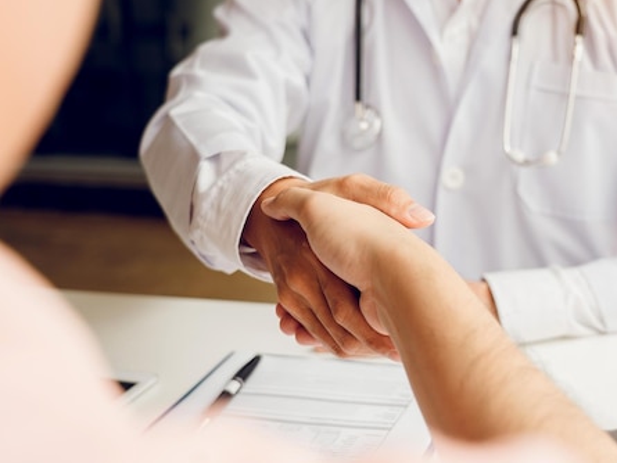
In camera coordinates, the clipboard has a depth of 144cm.
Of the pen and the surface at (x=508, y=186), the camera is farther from the surface at (x=508, y=186).
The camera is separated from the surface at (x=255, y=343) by 161cm.
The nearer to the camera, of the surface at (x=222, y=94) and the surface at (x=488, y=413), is the surface at (x=488, y=413).
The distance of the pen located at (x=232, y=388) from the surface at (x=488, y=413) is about 57cm.
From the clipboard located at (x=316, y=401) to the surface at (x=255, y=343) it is 19cm.
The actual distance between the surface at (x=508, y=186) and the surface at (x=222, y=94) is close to 35cm.
